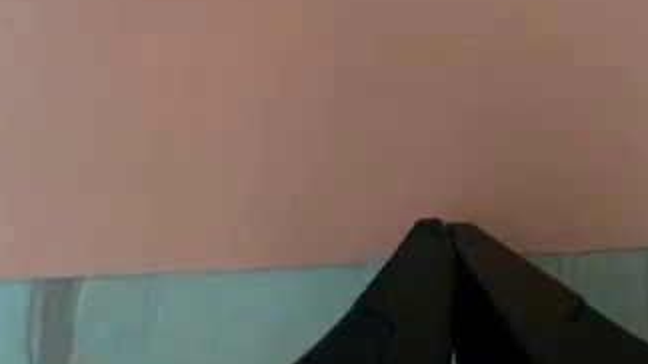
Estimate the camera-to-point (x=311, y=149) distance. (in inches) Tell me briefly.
It's about 4.7 inches away.

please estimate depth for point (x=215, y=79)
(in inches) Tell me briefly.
It's 4.9 inches away.

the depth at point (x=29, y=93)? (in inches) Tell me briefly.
It's roughly 5.2 inches from the lens.

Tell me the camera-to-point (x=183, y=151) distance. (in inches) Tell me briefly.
Looks like 4.9 inches.

